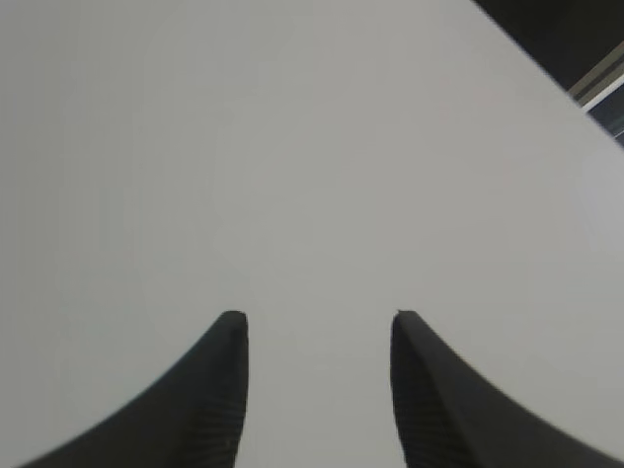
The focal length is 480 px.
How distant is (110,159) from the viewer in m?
0.496

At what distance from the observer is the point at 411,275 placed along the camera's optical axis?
580mm

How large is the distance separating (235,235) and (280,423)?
0.622ft

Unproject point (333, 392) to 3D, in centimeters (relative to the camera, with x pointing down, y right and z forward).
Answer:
(15.8, 2.1, 49.1)

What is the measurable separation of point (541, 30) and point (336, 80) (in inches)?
46.81

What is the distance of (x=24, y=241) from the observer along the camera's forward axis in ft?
1.435

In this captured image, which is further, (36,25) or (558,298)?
(558,298)

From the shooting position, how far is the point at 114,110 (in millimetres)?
520

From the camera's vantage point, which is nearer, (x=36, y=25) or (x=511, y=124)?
(x=36, y=25)

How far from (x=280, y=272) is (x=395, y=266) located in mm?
145

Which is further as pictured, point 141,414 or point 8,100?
point 8,100

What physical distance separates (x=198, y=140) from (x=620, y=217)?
26.01 inches

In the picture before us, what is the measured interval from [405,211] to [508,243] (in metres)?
0.161

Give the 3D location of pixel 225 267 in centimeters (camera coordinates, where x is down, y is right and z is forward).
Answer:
(3.4, -8.8, 49.5)

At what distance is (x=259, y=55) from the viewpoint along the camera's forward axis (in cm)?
62.6

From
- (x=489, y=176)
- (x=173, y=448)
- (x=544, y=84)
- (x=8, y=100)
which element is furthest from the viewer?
(x=544, y=84)

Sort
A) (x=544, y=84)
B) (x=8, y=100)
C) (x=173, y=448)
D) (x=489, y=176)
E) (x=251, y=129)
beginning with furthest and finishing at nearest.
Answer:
(x=544, y=84), (x=489, y=176), (x=251, y=129), (x=8, y=100), (x=173, y=448)

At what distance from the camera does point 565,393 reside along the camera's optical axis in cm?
59.8

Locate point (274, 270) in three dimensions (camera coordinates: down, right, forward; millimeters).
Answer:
(38, -39, 516)

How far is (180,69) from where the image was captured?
0.573m

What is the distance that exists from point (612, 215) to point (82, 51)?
0.780 meters

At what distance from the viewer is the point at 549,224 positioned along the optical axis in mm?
708

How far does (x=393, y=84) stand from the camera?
27.56 inches
